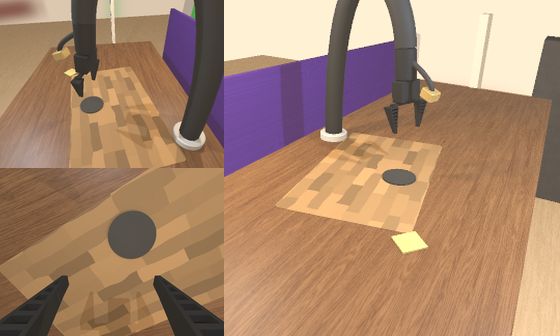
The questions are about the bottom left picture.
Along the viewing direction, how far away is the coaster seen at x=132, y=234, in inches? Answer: Roughly 8.6 in
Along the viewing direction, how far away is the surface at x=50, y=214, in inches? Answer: Roughly 8.4 in
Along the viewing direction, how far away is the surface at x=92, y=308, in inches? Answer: Roughly 11.0 in
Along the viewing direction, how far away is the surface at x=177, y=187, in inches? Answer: Roughly 7.8 in
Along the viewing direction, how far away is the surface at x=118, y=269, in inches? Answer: Roughly 9.7 in
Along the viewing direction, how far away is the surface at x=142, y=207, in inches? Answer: Roughly 8.2 in
